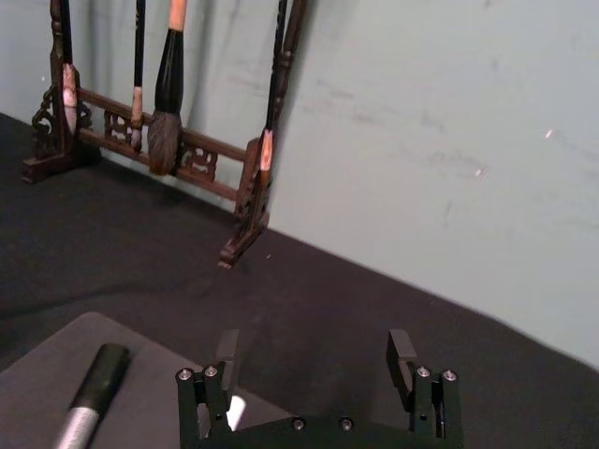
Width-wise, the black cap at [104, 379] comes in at 2.1 cm.
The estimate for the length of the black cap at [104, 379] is 4.2 cm.
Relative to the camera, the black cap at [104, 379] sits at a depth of 22.8 cm.
